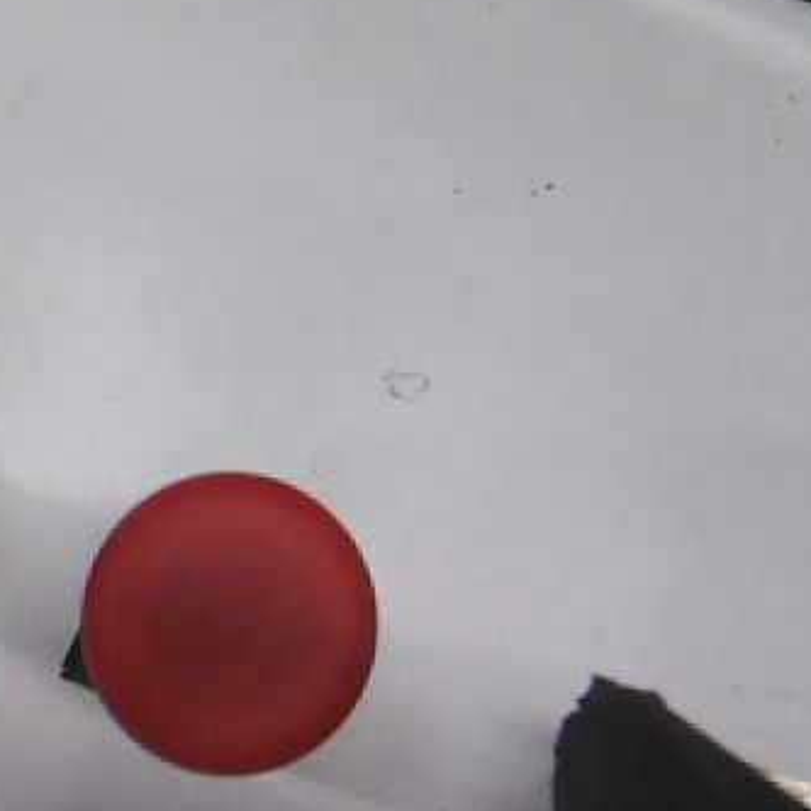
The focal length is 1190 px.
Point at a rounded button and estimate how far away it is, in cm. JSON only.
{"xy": [227, 627], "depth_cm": 15.3}
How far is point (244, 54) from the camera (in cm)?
24.8
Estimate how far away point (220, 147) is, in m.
0.244
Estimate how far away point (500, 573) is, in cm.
23.7
